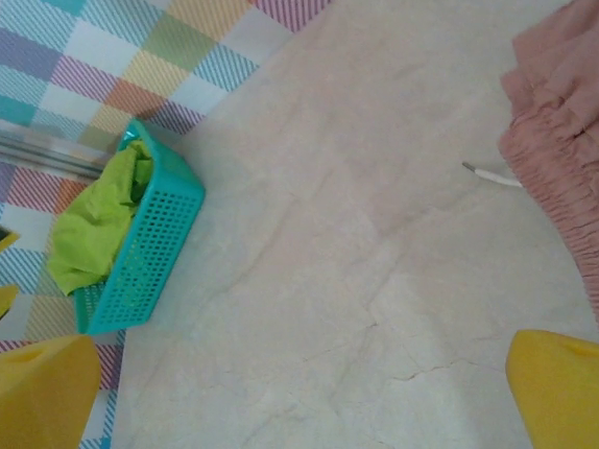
the pink cloth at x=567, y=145 lateral displacement from the gripper axis: right: 13.8 centimetres
the pink cloth forward offset from the fingertips along the gripper's pointing direction: 13.2 centimetres
